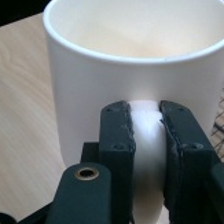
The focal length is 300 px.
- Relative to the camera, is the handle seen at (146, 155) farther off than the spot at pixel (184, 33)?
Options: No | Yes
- No
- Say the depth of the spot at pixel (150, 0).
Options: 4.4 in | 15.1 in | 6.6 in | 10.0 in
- 6.6 in
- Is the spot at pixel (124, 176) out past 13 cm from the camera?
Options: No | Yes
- No
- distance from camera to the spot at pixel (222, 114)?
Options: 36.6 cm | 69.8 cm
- 36.6 cm
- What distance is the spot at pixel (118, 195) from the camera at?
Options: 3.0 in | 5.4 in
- 3.0 in
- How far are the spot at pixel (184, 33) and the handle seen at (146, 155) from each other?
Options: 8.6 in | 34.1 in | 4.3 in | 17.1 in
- 4.3 in
